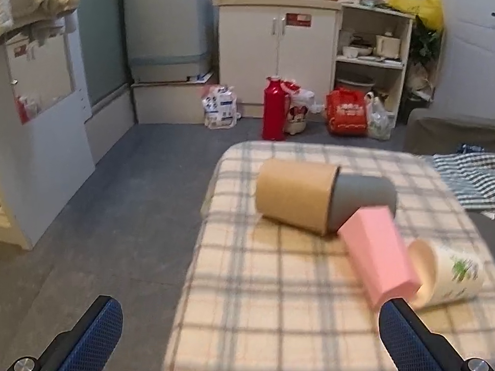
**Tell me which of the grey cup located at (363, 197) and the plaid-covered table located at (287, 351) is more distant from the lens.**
grey cup

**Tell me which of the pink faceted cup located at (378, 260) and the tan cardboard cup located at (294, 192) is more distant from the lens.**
tan cardboard cup

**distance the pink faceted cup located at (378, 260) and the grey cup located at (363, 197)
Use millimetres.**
83

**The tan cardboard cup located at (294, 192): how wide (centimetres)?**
8.7

